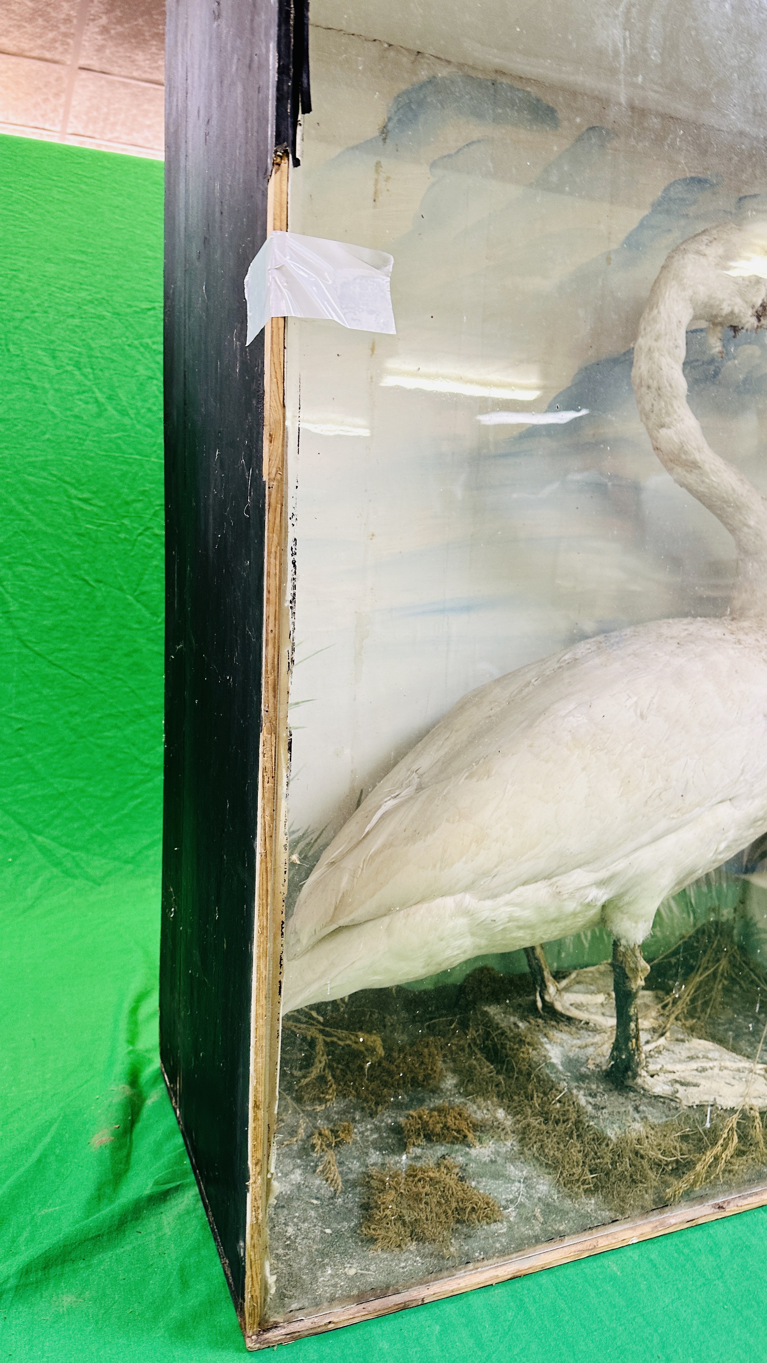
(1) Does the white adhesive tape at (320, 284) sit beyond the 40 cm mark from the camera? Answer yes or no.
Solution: yes
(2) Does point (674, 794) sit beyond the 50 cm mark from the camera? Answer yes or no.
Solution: yes
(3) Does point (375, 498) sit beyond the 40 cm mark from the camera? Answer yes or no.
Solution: yes
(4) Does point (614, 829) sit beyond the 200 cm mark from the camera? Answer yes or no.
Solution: no
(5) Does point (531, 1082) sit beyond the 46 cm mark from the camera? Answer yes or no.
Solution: yes
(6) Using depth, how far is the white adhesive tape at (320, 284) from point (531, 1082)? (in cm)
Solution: 63.9 cm
